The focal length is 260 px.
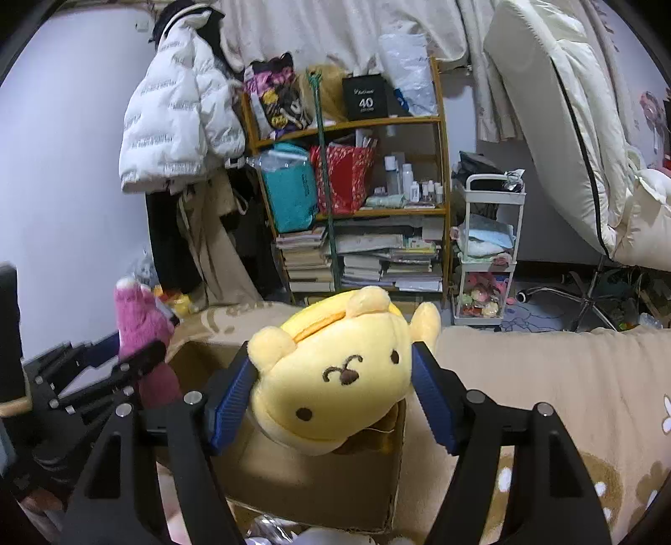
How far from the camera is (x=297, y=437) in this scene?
3.69 inches

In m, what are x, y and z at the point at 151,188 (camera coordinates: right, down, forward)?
(-0.586, -0.288, 0.639)

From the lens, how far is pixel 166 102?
0.523 meters

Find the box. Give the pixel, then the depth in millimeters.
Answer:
(294, 474), 217 millimeters

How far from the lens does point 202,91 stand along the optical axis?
2.045 ft

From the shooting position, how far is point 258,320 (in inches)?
18.70

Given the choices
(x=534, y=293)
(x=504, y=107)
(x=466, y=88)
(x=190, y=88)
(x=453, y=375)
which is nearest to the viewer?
(x=453, y=375)

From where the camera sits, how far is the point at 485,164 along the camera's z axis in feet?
1.960

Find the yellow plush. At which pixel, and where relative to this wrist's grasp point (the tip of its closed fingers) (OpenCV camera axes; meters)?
(336, 373), offset (0.000, 0.000, -0.035)

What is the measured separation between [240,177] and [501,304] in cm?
118.6

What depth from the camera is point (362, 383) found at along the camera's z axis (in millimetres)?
95

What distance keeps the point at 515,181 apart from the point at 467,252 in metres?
0.275

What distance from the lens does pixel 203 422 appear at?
6.5 centimetres

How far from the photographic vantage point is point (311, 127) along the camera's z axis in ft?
2.709

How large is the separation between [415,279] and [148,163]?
1.027 m

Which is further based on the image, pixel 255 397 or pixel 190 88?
pixel 190 88

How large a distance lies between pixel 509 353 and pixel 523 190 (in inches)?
20.82

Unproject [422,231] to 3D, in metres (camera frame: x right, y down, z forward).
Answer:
(0.346, -0.185, 0.973)

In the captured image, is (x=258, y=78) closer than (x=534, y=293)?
Yes
